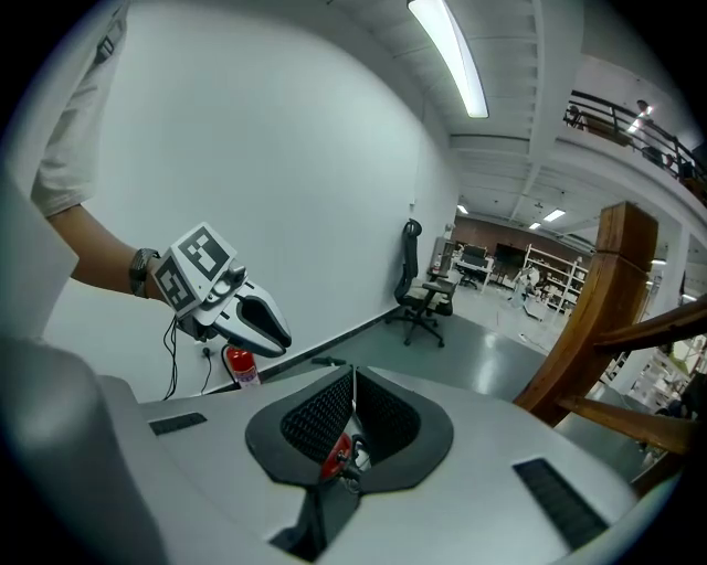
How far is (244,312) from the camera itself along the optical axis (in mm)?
221

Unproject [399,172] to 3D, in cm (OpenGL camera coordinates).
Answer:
(36.8, 94.2, -123.7)

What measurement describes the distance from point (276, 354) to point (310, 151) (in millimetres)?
920

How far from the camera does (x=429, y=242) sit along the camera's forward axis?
219.8 centimetres

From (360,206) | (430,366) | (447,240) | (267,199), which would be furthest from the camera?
(447,240)

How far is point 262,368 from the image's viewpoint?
89.6 centimetres

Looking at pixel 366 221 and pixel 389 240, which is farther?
pixel 389 240

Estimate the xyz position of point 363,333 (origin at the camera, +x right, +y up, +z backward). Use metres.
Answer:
(0.082, -0.499, -1.625)

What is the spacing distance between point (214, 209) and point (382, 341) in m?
1.582

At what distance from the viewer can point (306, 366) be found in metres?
1.131

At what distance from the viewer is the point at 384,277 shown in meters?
1.631

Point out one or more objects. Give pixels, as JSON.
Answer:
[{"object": "vacuum", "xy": [333, 456]}]

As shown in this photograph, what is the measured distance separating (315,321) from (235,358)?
0.569m

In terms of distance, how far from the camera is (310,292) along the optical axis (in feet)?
3.391

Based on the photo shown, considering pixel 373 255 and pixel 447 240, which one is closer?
pixel 373 255

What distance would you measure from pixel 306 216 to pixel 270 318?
29.27 inches

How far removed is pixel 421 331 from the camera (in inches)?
71.05

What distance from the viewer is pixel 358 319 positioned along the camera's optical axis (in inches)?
60.53
